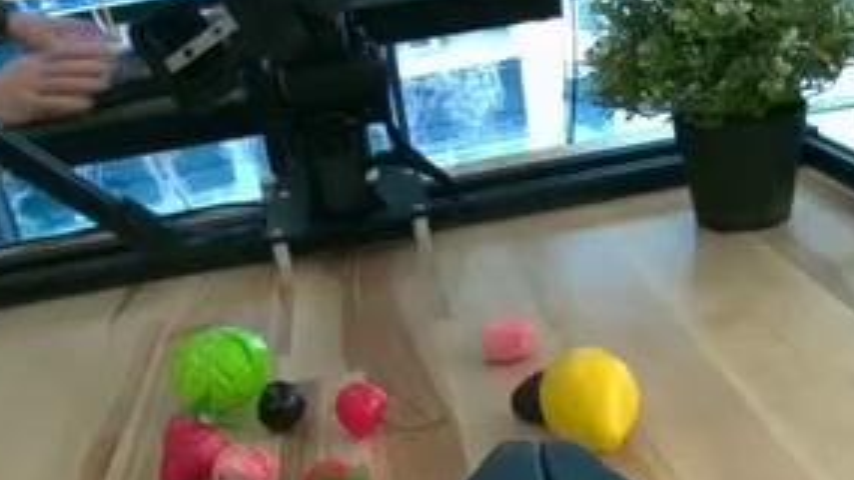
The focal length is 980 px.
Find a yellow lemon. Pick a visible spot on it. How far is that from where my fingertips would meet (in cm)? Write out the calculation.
Where the fingertips would meet: pixel (546, 478), depth ≈ 10.9 cm
Yellow lemon: pixel (591, 391), depth ≈ 42.2 cm
Ahead = object depth − fingertip depth = 42.2 − 10.9 = 31.3 cm
Right of the fingertips ≈ 5.0 cm
Down from the fingertips ≈ 1.6 cm
Total distance = √(ahead² + right² + down²) = √(31.3² + 5.0² + 1.6²) = 31.7 cm
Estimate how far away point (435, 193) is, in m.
0.779
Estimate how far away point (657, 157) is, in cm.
77.7
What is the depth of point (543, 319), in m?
0.567
